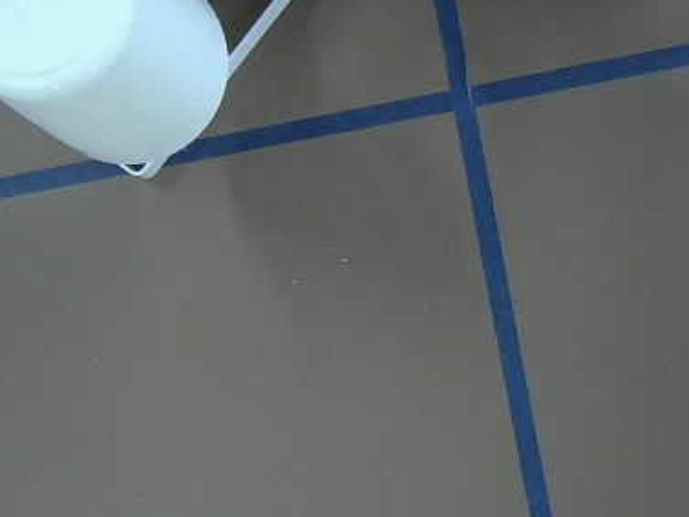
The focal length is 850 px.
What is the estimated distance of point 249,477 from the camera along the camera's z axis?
1.285 ft

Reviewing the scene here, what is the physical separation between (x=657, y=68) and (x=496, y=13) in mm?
76

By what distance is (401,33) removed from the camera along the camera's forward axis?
0.389 m

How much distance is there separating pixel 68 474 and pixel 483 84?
0.263m

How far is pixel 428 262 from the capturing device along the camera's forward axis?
386 mm

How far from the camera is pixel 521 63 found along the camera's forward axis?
38.4 cm

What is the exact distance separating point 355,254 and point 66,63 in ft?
0.586

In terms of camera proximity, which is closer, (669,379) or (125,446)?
(669,379)

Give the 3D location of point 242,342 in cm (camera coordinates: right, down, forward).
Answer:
(-4.7, 3.9, 39.4)

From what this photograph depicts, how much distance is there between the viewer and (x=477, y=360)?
383mm

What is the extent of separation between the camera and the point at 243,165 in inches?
15.57

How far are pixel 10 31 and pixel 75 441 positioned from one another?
0.724 feet

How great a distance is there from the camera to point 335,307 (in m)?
0.390

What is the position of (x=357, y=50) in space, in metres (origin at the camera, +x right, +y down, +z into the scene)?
(0.006, -0.095, 0.391)

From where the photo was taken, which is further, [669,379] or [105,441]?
[105,441]

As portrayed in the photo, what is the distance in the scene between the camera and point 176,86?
11.04 inches

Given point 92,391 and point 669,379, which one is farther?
point 92,391

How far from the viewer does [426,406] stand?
384 mm

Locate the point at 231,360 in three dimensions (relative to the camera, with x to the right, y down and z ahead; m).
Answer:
(-0.052, 0.047, 0.394)

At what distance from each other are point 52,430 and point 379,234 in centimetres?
17.8

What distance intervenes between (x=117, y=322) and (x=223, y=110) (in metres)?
0.110
